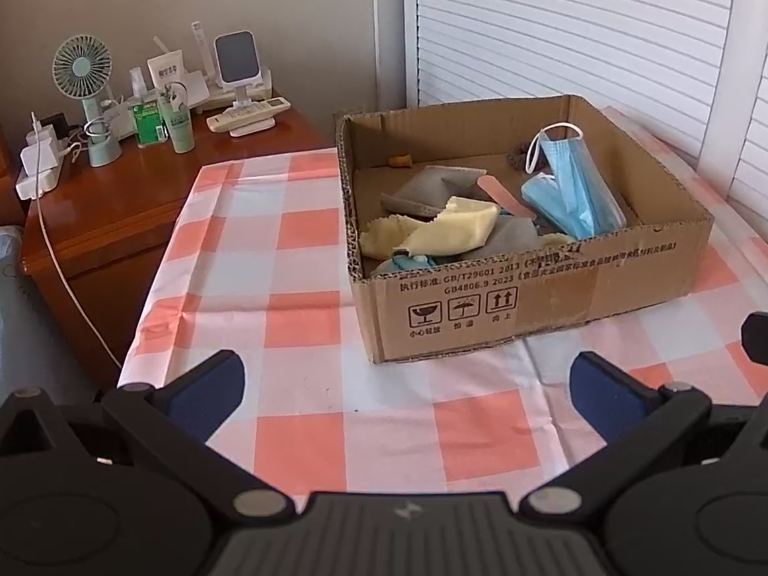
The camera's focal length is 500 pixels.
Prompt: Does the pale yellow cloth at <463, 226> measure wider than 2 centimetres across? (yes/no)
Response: yes

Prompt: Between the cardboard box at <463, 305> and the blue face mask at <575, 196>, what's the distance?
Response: They're about 13.7 centimetres apart.

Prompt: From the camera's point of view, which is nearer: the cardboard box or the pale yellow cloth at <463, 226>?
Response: The cardboard box, by the look of it.

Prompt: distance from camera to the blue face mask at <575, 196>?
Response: That's 37.1 centimetres.

